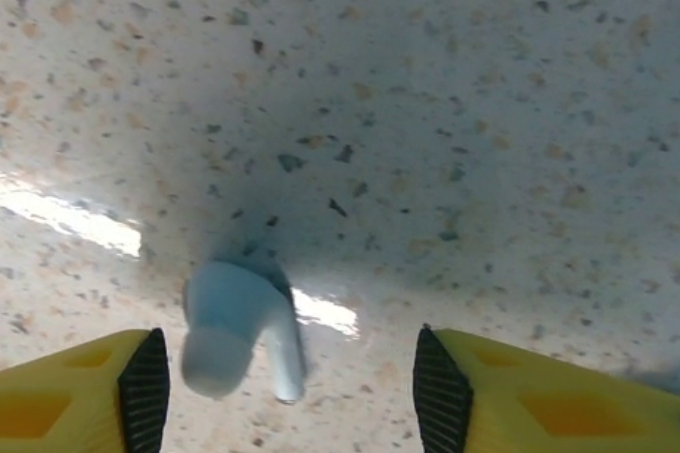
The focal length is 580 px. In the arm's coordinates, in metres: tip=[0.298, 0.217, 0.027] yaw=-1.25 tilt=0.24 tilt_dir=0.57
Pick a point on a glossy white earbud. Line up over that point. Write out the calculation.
Glossy white earbud: pixel (236, 328)
Spot straight below the gripper: (294, 308)
Error right in the image: about -0.010 m
Error up in the image: about 0.002 m
Image right, in the arm's axes = (cos(yaw), sin(yaw)) = (cos(-1.25), sin(-1.25)) = (0.315, -0.949)
Image up, in the arm's axes = (-sin(yaw), cos(yaw)) = (0.949, 0.315)
Move = error right * image right + error up * image up = -0.010 * (0.315, -0.949) + 0.002 * (0.949, 0.315) = (-0.001, 0.010) m
Target = tip + move = (0.298, 0.217) + (-0.001, 0.010) = (0.297, 0.227) m
Length of the move = sqrt((-0.001)^2 + 0.010^2) = 0.010 m
Lined up to begin with (within 0.02 m)? 0.010 < 0.02, so yes
